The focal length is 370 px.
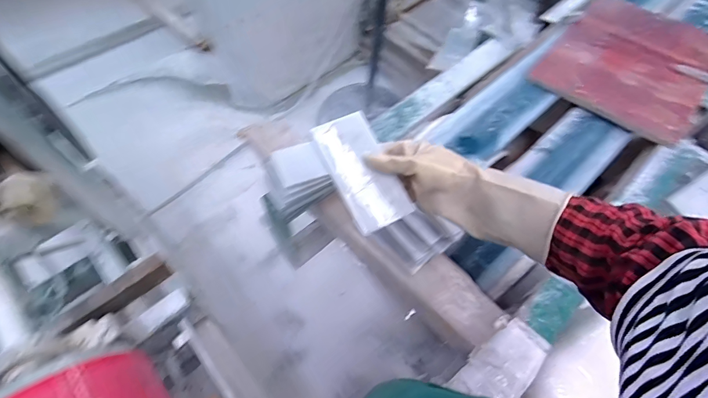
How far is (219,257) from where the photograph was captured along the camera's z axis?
1.28 metres

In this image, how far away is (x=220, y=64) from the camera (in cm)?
172.8

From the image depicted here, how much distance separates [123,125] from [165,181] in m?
0.34

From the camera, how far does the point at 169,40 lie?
185.5 cm

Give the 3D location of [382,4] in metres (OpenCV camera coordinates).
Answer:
(0.094, -0.635, 1.206)

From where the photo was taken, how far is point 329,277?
1.23 m

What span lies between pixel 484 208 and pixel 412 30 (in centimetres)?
138.8

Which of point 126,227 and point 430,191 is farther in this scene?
point 126,227

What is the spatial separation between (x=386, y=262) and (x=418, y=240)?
0.270ft

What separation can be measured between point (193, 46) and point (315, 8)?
68.5cm

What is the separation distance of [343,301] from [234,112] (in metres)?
1.00

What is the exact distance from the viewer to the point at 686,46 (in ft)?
2.62

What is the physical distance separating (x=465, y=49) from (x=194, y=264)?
1.25 metres

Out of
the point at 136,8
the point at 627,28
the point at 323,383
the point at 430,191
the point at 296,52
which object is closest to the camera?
the point at 430,191

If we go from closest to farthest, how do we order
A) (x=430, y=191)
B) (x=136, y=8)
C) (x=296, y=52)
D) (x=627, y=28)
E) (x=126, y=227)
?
(x=430, y=191)
(x=627, y=28)
(x=126, y=227)
(x=296, y=52)
(x=136, y=8)

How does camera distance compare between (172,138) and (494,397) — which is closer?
(494,397)

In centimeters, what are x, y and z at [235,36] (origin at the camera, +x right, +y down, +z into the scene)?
(-50.5, -69.3, 157.1)

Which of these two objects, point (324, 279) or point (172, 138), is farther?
point (172, 138)

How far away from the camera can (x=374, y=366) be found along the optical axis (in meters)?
1.17

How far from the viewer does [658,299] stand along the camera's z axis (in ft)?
0.79

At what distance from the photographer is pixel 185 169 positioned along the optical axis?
170.8cm

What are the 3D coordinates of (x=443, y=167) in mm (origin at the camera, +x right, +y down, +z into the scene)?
(104, -37, 432)

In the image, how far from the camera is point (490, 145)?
2.237 feet
